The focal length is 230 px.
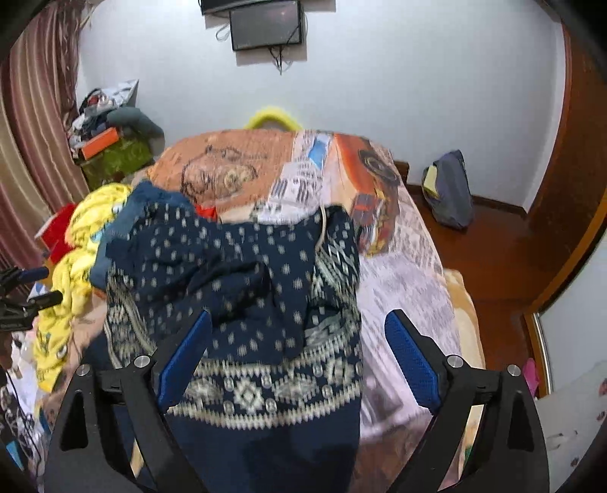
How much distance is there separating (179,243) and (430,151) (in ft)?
4.950

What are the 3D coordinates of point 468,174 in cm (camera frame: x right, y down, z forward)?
(121.0, -53.6, 125.6)

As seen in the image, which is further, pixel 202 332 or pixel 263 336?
pixel 263 336

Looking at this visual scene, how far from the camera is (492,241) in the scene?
113.9cm

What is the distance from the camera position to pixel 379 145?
717 mm

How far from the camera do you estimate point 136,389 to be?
53mm

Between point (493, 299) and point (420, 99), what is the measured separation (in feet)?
3.842

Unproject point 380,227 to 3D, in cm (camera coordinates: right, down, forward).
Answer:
(18.0, -5.0, 47.8)

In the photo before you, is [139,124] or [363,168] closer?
[363,168]

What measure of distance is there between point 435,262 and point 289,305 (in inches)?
11.24

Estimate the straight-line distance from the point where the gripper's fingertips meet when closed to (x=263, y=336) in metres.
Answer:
0.159

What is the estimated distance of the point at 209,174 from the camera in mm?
598

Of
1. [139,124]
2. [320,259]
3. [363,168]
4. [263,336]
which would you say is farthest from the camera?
[139,124]

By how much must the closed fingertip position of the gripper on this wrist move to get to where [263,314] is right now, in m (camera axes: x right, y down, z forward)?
(-0.043, 0.043, 0.157)

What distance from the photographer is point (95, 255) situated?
41.8 centimetres

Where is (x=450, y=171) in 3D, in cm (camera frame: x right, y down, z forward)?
(91.4, -46.7, 111.1)

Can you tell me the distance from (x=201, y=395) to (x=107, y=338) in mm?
221

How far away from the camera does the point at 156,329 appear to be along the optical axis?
28.1cm

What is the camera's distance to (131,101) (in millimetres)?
1137

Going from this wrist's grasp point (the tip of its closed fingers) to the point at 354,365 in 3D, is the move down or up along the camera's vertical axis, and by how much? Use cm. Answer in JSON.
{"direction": "down", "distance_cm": 9.6}

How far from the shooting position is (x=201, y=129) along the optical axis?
4.455 feet

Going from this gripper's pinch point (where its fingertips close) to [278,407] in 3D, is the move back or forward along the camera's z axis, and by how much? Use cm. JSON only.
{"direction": "forward", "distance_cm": 8.3}

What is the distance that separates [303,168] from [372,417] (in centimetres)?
52.4

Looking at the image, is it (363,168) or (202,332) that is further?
(363,168)

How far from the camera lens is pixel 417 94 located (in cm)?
99.4

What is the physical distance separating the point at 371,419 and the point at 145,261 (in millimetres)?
391

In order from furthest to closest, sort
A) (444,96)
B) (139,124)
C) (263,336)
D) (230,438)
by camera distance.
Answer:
(139,124), (444,96), (263,336), (230,438)
